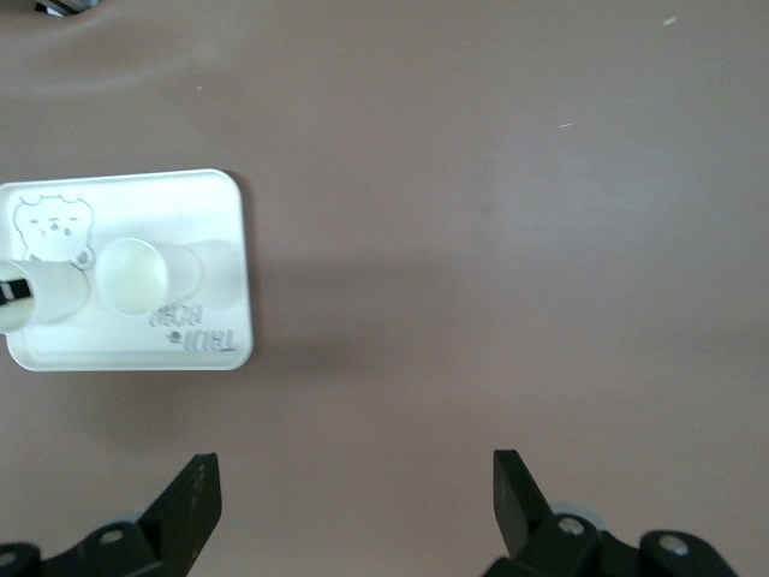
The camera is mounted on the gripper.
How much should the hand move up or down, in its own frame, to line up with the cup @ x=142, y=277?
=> Move the gripper 37mm up.
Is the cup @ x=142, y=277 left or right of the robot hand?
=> Left for the cup @ x=142, y=277.
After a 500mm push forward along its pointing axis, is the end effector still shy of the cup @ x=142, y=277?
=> No
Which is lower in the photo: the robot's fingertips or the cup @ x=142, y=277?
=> In the photo, the robot's fingertips appear lower than the cup @ x=142, y=277.
